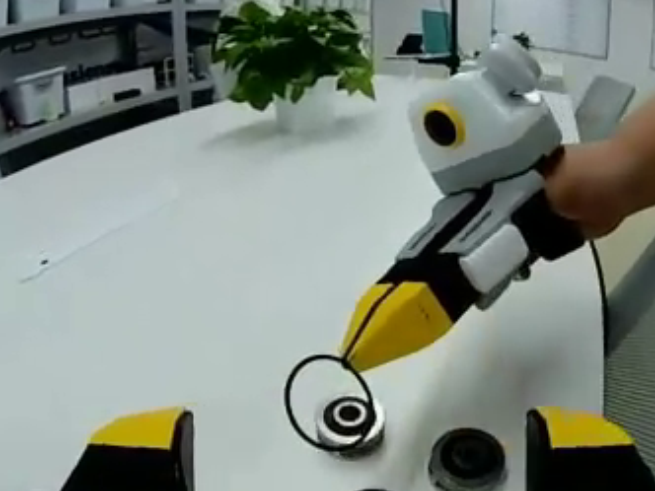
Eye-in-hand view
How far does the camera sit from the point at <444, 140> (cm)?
The camera is 22.3 cm from the point at <444, 140>.
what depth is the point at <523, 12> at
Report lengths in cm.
It's about 437.6 cm away.
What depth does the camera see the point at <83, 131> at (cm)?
About 229.2 cm from the camera.
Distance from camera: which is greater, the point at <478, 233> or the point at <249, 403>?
It would be the point at <249, 403>.
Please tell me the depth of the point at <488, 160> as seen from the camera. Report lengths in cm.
It's 20.8 cm away.
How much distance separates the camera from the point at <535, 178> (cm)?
About 19.0 cm.
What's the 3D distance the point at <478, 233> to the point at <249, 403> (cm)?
About 18.8 cm apart.
